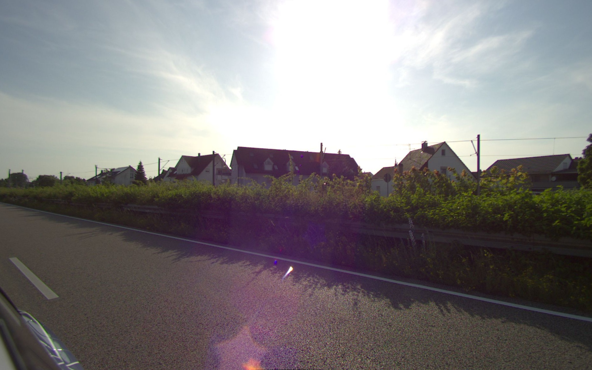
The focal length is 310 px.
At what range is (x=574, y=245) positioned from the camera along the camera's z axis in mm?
4265

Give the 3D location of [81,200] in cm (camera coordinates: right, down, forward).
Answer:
(-1267, 100, 1858)

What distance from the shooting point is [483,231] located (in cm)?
489

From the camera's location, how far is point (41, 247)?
27.1 ft

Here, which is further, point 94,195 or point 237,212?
point 94,195

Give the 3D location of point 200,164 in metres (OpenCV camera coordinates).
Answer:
(-23.21, -4.86, 78.54)

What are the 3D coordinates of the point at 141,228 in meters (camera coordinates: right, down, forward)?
(-5.68, 1.65, 11.69)

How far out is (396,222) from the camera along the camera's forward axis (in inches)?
230

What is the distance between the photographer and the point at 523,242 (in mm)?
4606

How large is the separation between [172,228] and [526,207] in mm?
9088

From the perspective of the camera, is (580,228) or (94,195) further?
(94,195)

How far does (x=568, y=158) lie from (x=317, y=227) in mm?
71303

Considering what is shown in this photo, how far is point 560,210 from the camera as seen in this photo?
14.5ft

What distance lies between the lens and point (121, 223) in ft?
43.0

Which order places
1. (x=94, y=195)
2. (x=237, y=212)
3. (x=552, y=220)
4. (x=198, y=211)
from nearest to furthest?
1. (x=552, y=220)
2. (x=237, y=212)
3. (x=198, y=211)
4. (x=94, y=195)

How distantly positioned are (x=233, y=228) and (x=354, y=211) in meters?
4.12

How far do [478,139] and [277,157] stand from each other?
149 feet

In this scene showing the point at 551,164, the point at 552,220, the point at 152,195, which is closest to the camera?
the point at 552,220

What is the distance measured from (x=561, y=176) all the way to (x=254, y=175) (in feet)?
186

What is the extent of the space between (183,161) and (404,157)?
178 ft

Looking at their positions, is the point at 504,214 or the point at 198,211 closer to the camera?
the point at 504,214

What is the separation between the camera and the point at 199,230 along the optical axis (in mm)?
10099

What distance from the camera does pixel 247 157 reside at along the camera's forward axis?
6482cm
